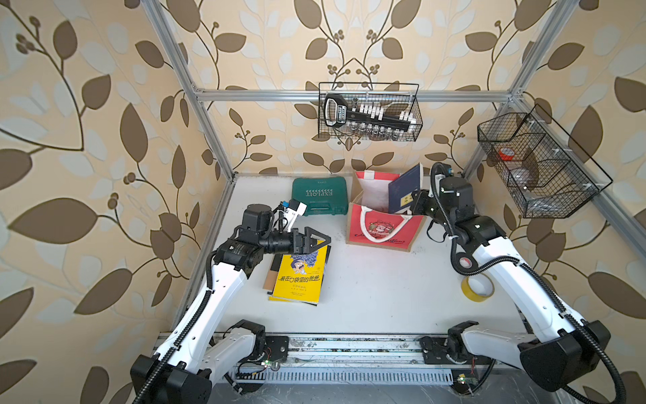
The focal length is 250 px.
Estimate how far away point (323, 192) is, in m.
1.081
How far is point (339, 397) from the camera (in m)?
0.682
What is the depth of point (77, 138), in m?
0.539
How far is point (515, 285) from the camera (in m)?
0.449
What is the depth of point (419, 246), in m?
0.967
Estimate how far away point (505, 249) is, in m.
0.484
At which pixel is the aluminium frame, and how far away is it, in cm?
(201, 95), 92.4 cm
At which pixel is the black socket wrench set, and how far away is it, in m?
(367, 118), 0.844 m
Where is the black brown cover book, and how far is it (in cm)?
(268, 283), 79.2 cm
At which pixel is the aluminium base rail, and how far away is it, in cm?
(329, 358), 73.7 cm
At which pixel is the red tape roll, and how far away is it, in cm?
(505, 153), 81.6 cm
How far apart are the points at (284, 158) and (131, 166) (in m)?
0.598
